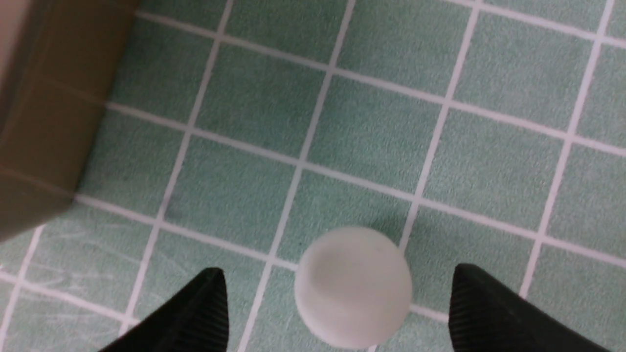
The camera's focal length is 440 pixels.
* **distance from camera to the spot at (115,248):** 7 in
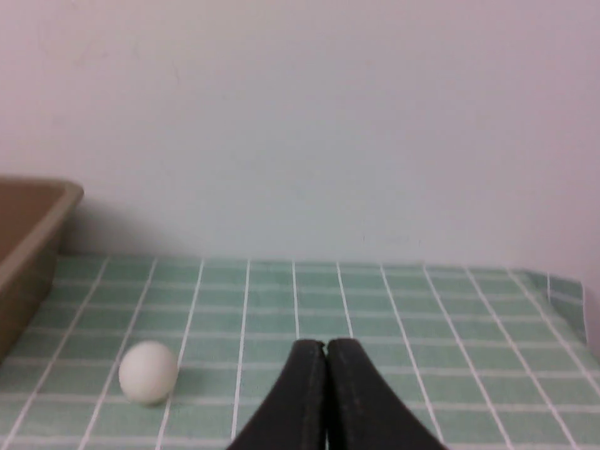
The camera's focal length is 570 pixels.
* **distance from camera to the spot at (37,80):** 21 in
